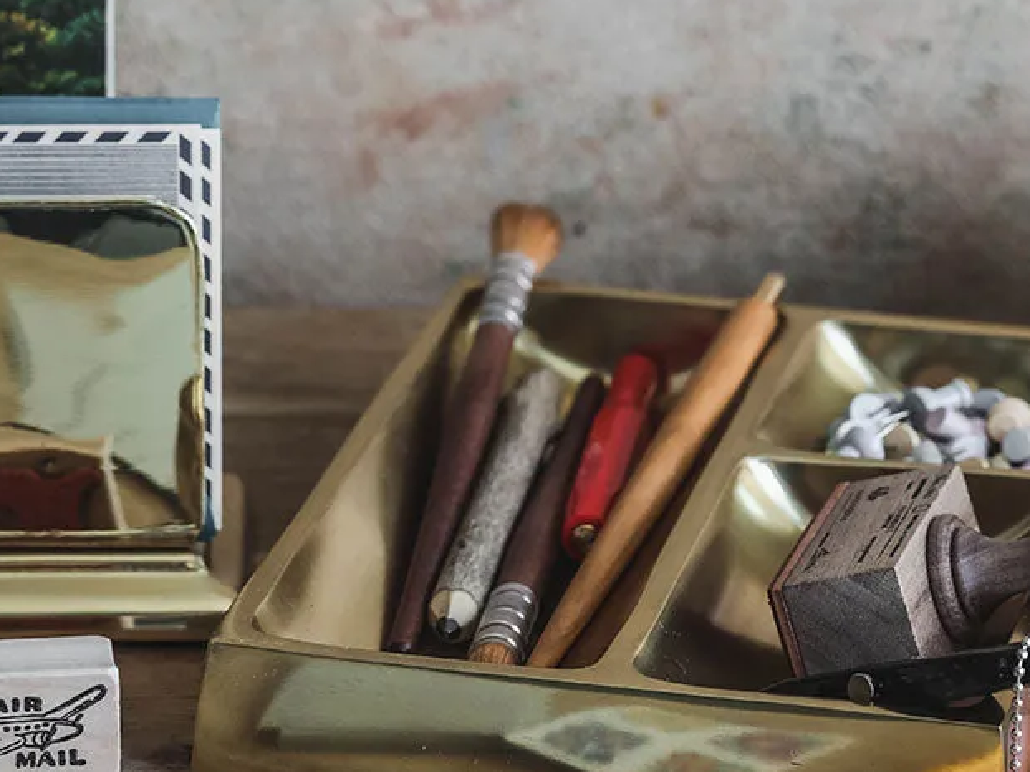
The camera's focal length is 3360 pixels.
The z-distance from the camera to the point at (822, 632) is 841 millimeters.
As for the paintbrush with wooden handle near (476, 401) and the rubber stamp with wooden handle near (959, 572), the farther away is the paintbrush with wooden handle.
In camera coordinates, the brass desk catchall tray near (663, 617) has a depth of 867 millimeters.
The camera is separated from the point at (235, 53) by 1157 millimeters.
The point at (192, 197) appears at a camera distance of 924 millimeters.
